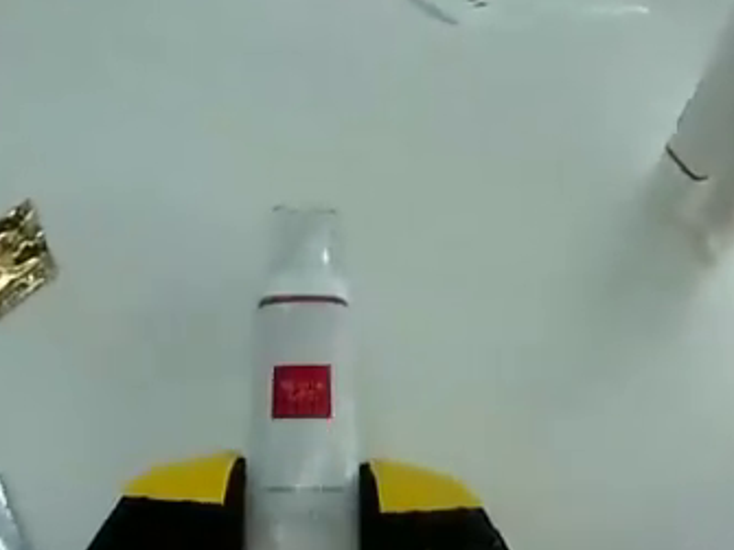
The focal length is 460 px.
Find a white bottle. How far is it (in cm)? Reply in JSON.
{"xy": [303, 445], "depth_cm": 10.1}
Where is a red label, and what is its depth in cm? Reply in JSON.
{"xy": [299, 384], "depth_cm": 11.2}
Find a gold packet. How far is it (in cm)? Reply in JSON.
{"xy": [7, 264], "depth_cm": 19.6}
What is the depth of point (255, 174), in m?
0.217
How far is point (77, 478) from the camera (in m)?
0.139
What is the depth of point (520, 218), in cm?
19.3
